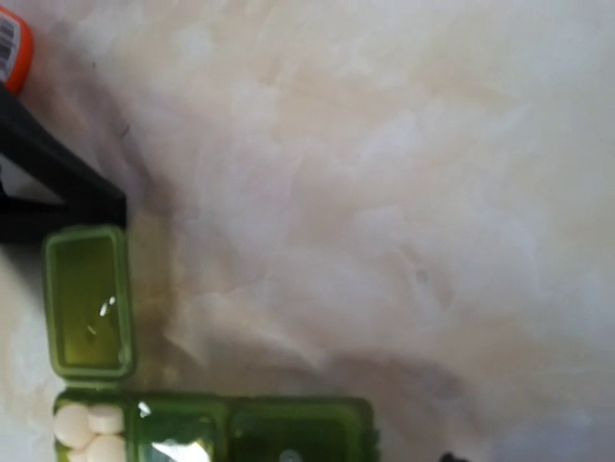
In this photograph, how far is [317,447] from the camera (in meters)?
0.095

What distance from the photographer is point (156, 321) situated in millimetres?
142

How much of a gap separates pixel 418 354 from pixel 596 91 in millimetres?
79

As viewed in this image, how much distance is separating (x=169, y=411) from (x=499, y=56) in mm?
121

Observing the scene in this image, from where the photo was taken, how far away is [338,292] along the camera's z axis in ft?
0.406

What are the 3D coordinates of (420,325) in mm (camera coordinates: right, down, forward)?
(28, 23, 115)

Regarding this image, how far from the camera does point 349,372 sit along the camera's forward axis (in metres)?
0.119

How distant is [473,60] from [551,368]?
3.13 inches

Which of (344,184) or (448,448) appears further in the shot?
(344,184)

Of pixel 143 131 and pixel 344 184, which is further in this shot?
pixel 143 131

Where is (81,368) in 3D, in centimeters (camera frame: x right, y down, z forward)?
(-6.0, 3.7, 12.3)

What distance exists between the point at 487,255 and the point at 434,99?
0.140ft

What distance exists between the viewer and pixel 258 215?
0.136 meters

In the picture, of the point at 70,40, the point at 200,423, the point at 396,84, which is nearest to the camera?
the point at 200,423

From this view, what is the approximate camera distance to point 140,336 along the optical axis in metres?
0.143

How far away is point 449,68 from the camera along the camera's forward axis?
4.86 inches

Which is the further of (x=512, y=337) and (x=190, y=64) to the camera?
(x=190, y=64)

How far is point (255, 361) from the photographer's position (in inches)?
5.06

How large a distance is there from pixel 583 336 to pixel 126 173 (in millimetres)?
141

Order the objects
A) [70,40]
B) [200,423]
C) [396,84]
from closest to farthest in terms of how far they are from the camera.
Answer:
[200,423] < [396,84] < [70,40]

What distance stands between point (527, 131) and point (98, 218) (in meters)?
0.124

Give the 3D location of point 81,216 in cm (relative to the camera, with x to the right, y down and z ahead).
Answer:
(-6.9, -0.5, 14.4)

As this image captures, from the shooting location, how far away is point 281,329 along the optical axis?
12.7 cm
